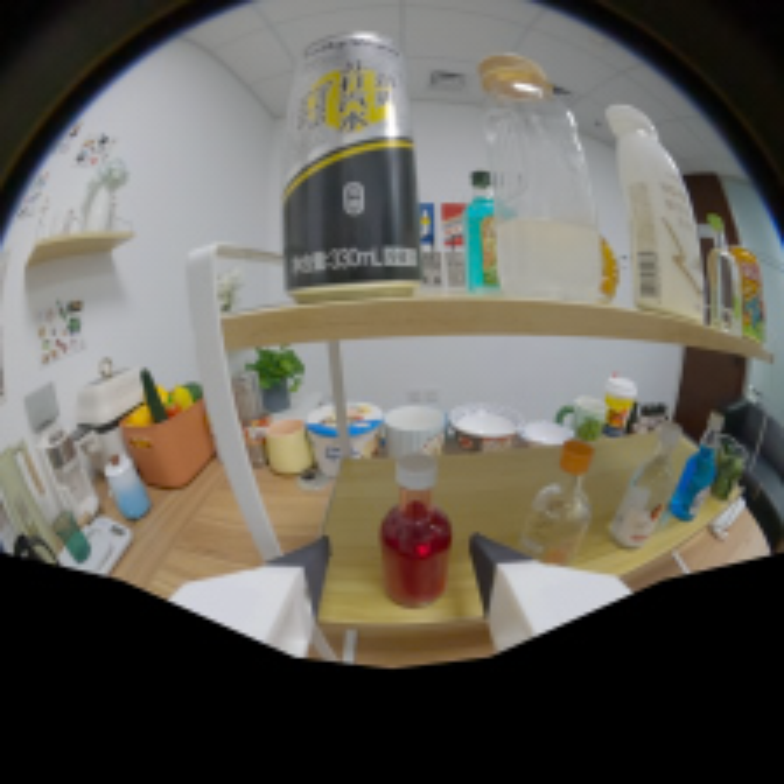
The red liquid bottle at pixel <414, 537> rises 0.100 meters from the shelf.
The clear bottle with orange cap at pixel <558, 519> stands 0.097 meters high.
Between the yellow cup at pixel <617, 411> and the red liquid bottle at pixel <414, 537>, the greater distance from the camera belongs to the yellow cup.
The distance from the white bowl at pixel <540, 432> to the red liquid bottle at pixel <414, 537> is 0.563 meters.
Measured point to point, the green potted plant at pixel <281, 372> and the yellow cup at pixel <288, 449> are 0.801 meters apart.
